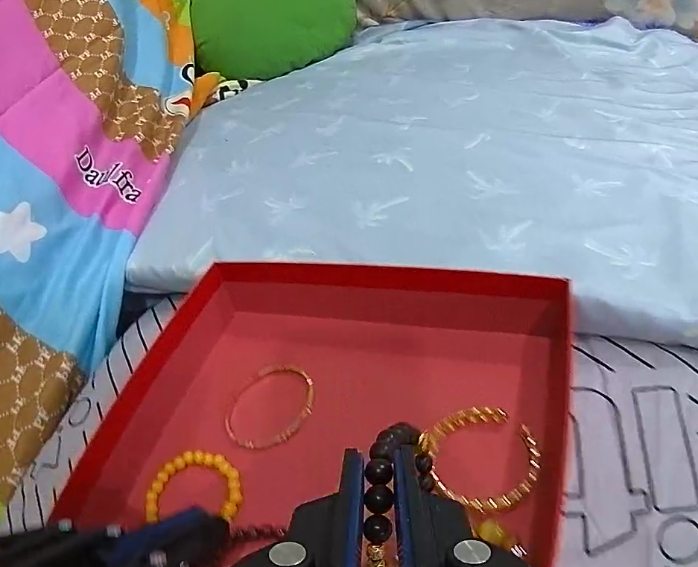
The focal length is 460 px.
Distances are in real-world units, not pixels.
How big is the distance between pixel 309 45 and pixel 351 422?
774 mm

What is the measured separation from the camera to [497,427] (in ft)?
0.734

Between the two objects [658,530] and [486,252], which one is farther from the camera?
[486,252]

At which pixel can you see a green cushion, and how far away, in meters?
(273, 13), 0.770 meters

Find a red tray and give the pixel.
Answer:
[556, 371]

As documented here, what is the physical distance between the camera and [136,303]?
0.418 metres

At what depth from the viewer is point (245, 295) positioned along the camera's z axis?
330 mm

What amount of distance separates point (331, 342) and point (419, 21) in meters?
0.841

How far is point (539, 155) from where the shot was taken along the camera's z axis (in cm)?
37.2

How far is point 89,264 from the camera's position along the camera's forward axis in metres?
0.399

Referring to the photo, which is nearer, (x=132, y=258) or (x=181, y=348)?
(x=181, y=348)

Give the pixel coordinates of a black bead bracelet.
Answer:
(378, 498)

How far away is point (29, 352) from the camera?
341mm

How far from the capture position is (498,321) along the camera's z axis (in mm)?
266

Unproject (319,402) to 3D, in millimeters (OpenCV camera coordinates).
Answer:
(-18, 70, 265)

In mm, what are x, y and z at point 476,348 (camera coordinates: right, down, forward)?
(76, 38, 268)

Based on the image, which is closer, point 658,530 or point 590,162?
point 658,530

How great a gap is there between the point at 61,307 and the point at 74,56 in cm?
33.3

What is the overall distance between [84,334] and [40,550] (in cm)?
25.2

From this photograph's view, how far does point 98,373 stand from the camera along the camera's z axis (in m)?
0.336
